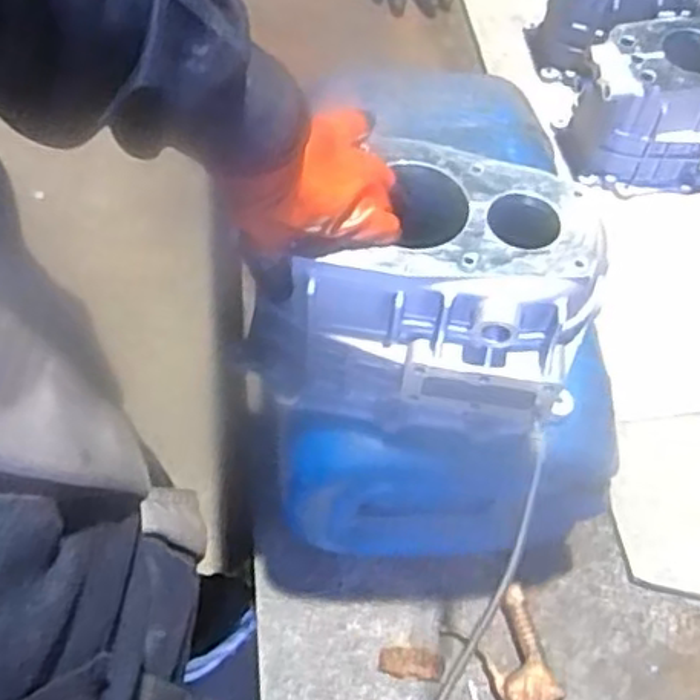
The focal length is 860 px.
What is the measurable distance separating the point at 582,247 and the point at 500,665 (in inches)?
16.90

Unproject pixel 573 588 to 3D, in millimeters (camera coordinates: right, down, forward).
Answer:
(218, 232, 844)

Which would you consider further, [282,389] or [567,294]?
[282,389]

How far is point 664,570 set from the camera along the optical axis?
84.9 cm

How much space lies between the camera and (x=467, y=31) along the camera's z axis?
1.29 meters

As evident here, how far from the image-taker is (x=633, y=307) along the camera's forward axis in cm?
101.6

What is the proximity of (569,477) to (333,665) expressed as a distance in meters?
0.29

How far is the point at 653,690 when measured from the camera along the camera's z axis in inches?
31.52

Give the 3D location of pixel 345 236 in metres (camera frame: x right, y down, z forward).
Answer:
(-0.003, -0.074, 0.554)

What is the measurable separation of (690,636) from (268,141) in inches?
25.32

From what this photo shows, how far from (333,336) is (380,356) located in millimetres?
37

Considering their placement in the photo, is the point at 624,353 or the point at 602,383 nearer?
the point at 602,383

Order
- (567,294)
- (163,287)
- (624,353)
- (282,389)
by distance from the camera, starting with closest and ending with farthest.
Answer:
(567,294) → (282,389) → (624,353) → (163,287)

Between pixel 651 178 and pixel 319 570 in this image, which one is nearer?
pixel 319 570

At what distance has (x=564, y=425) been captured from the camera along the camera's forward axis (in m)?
0.68

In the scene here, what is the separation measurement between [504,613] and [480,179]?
43.1cm

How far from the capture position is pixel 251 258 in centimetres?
56.1

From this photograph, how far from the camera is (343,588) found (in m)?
0.86

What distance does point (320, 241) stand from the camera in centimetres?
55.0

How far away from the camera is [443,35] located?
49.80 inches

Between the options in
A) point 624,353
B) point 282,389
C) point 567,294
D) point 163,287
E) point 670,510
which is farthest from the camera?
point 163,287

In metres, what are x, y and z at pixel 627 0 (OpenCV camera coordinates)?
(0.357, -0.449, 1.074)

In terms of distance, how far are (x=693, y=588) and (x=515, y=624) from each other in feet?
0.59
